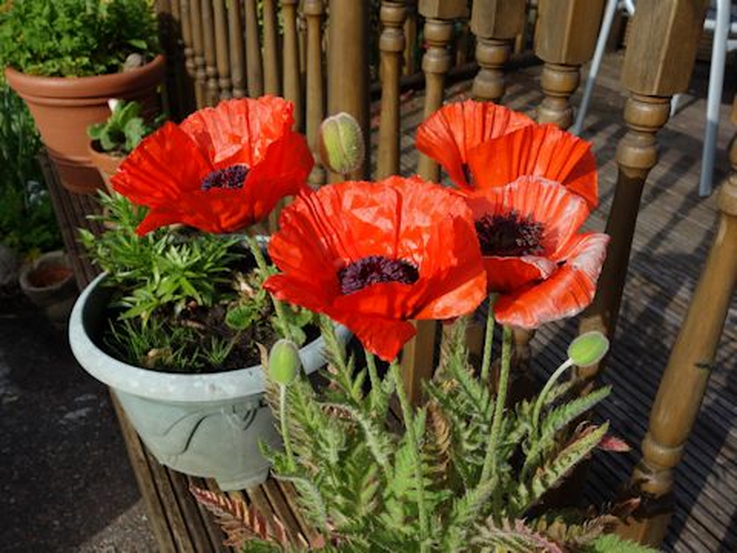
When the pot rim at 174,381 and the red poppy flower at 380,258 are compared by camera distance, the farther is the pot rim.
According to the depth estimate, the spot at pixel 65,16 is 1.92 m from the camera.
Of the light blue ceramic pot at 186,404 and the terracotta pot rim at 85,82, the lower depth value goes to the light blue ceramic pot.
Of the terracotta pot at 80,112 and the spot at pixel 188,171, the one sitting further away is the terracotta pot at 80,112.
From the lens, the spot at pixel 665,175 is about 1.96 m away.
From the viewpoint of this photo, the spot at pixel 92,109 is 1.97 m away.
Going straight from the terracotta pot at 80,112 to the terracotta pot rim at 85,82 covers 0.07 m.
